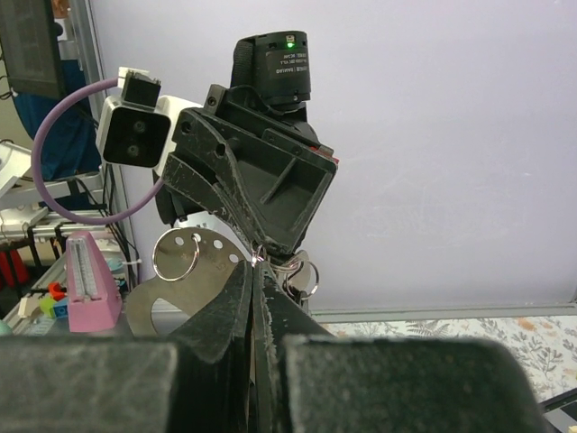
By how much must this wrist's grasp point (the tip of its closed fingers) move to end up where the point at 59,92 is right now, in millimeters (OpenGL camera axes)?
(-316, 198, -384)

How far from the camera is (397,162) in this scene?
0.79 m

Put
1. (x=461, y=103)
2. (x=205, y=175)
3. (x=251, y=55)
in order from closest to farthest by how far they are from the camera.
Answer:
(x=205, y=175)
(x=251, y=55)
(x=461, y=103)

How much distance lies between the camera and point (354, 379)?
0.106 ft

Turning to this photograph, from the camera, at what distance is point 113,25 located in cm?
66.0

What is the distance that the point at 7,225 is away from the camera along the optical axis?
1.20 meters

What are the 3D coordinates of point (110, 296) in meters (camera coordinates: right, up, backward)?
(-0.373, -0.167, -0.784)

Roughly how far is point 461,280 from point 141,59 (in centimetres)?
81.3

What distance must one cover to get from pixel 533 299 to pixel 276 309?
3.374 feet

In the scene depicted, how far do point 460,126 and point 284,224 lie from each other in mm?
689

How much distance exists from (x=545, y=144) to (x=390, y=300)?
44.2cm

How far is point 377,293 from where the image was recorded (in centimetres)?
91.1

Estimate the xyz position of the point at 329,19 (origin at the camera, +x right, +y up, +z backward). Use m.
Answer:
(0.070, 0.342, -0.687)

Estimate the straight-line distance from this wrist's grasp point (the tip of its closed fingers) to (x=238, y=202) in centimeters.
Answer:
5.9

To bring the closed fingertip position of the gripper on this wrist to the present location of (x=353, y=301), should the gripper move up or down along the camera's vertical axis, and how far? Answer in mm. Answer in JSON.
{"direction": "down", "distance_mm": 177}

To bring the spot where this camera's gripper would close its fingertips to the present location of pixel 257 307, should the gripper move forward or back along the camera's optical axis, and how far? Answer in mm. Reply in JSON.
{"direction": "back", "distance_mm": 51}

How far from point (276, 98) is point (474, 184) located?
25.46 inches

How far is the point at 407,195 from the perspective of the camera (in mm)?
822

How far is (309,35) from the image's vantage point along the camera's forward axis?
69.4 centimetres

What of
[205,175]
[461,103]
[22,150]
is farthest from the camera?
[461,103]

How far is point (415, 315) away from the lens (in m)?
0.84

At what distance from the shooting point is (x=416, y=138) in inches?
30.60

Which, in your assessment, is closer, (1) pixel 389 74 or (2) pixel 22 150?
(2) pixel 22 150

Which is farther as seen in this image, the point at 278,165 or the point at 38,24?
the point at 38,24

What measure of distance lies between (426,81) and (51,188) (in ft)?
2.38

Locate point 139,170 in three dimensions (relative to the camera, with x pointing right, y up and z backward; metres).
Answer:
(-0.298, 0.091, -0.756)

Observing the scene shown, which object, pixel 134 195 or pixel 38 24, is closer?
pixel 38 24
